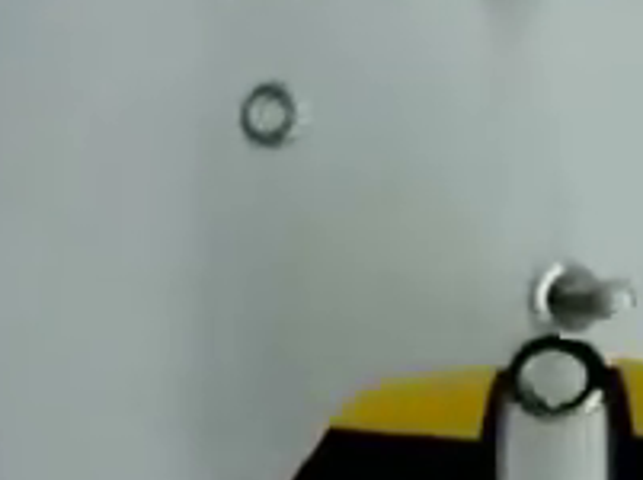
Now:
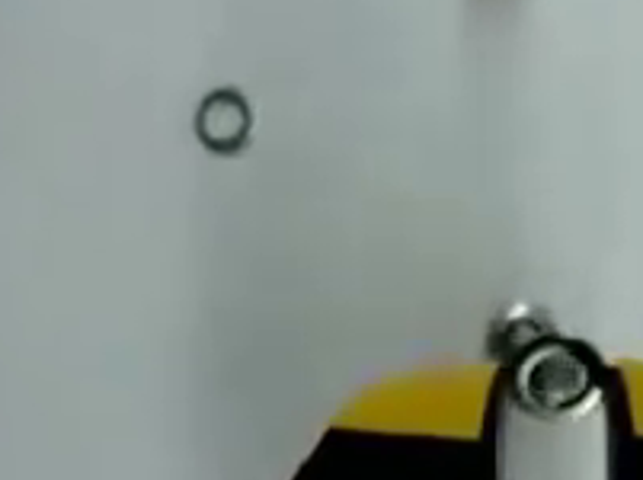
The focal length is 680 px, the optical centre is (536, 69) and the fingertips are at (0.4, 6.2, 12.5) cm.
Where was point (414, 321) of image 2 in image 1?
[436, 317]
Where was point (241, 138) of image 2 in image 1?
[284, 132]
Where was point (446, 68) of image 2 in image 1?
[467, 65]
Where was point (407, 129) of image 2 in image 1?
[439, 117]
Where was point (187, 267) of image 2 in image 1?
[234, 260]
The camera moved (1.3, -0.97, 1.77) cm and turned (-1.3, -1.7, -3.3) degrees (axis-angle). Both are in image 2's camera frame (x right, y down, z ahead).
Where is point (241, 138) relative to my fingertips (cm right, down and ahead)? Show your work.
Same point in image 1: (284, 132)
Lens distortion: too large to triangulate
Depth ~ 18.1 cm
Right of the camera ~ -8.5 cm
Down from the camera ~ 2.0 cm
Offset = (right, down, depth) - fingertips = (-8.5, 2.0, 18.1) - (0.4, 6.2, 12.5) = (-8.9, -4.2, 5.6) cm
Is that point where the fingertips would close? no
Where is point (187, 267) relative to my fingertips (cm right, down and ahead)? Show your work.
Same point in image 1: (234, 260)
Lens distortion: too large to triangulate
Depth ~ 16.8 cm
Right of the camera ~ -9.9 cm
Down from the camera ~ 5.6 cm
Offset = (right, down, depth) - fingertips = (-9.9, 5.6, 16.8) - (0.4, 6.2, 12.5) = (-10.3, -0.6, 4.3) cm
Is that point where the fingertips would close? no
